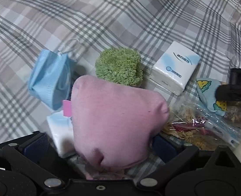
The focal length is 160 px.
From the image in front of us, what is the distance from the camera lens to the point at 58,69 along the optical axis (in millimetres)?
181

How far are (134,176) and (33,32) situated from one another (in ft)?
0.91

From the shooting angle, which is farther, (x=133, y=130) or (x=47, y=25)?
(x=47, y=25)

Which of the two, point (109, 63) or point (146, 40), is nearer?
point (109, 63)

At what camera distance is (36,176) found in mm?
57

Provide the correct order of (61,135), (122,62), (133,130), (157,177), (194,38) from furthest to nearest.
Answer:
(194,38)
(122,62)
(61,135)
(133,130)
(157,177)

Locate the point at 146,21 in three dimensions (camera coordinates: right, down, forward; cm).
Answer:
(5.2, -14.3, 28.4)

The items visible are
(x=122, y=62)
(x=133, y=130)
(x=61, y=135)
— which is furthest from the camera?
(x=122, y=62)

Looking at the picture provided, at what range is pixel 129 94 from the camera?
4.90 inches

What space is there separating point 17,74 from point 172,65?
23.1 cm

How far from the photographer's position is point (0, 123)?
18.8 cm

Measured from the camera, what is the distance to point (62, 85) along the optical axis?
0.18 metres

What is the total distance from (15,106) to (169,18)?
325 millimetres

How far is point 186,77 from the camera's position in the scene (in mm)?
205

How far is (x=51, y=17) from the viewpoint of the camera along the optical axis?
0.25 meters

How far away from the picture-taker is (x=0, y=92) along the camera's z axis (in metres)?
0.20

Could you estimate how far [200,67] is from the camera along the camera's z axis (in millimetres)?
247

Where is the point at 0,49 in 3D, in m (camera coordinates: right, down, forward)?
(-0.219, -0.092, 0.231)

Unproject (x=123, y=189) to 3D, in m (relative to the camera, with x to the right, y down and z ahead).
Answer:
(0.002, 0.037, 0.058)

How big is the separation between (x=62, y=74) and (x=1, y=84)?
0.12 metres

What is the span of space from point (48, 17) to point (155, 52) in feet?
0.66

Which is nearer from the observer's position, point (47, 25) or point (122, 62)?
point (122, 62)

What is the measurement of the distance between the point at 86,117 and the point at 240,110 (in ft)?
0.60
